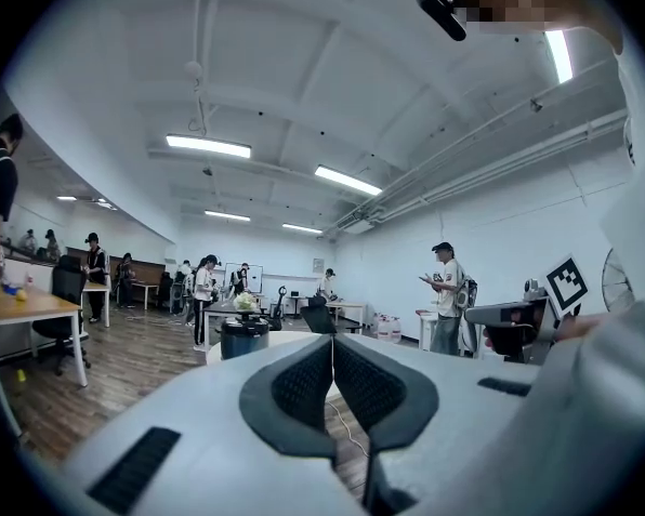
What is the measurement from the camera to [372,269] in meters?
4.645

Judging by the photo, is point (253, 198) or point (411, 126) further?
point (253, 198)

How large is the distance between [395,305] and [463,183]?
2992 millimetres

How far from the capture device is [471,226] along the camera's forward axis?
229.4 centimetres

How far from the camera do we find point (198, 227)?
487.4cm

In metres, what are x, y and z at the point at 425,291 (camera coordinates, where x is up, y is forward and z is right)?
(-0.713, 3.016, 2.152)

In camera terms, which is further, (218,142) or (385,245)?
(385,245)

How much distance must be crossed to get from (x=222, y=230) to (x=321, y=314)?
483.7 cm

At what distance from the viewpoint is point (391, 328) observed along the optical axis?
3.269m

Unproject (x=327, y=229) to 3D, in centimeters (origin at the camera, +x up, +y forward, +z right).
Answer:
(99.3, 567.2, 16.9)

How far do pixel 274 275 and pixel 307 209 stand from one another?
2.612 m

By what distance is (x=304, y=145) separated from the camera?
277.1cm

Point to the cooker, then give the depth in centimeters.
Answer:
[245, 336], 70.0 centimeters

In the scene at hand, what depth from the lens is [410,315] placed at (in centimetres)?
324.9

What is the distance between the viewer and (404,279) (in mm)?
3590

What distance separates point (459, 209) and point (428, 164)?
43.59 inches

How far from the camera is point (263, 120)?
7.195ft

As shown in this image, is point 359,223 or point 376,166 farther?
point 359,223
